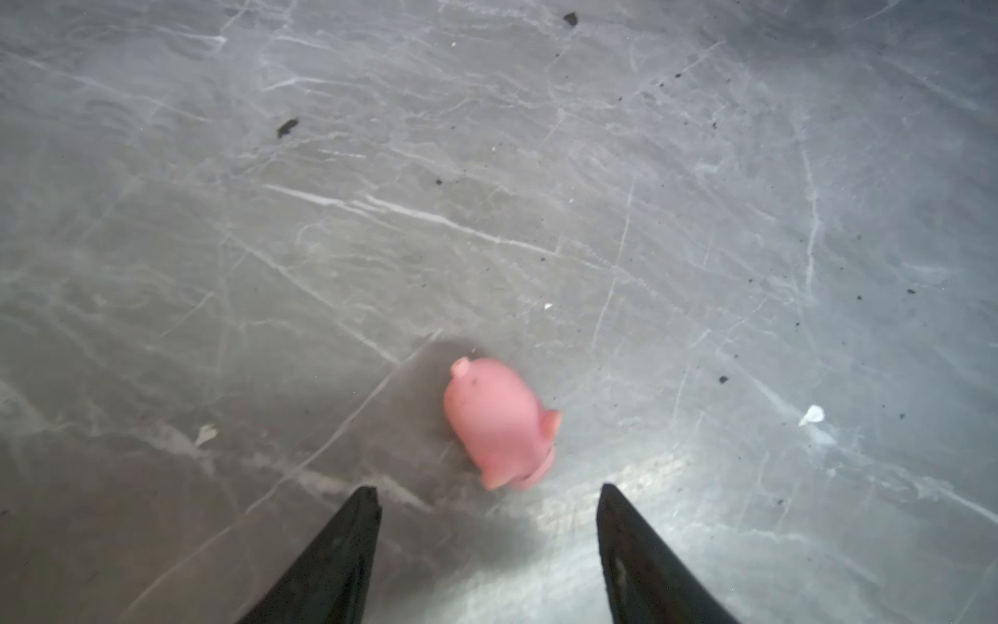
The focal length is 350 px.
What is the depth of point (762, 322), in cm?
16.0
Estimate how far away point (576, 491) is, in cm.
13.8
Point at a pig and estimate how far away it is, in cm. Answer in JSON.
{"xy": [499, 425], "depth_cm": 11.5}
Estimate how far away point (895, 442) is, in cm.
15.8
